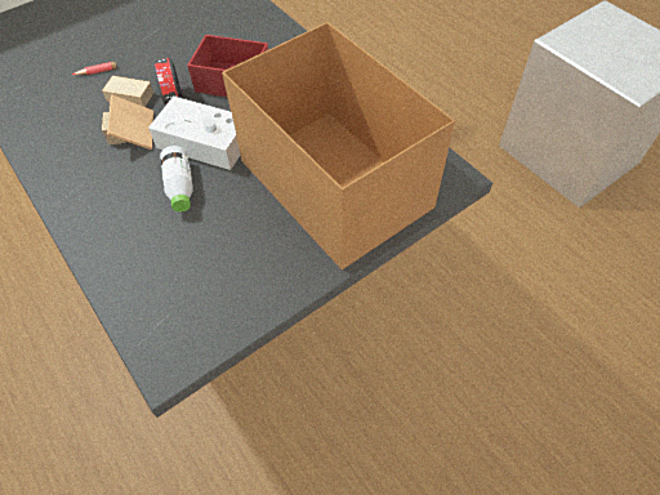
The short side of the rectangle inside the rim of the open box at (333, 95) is 8 inches.
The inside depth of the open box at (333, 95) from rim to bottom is 8 inches.
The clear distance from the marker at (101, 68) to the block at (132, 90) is 2 inches.
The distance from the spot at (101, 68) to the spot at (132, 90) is 5 inches.
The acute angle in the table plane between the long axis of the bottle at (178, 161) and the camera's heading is 13°.
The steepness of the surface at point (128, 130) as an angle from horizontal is 38°.
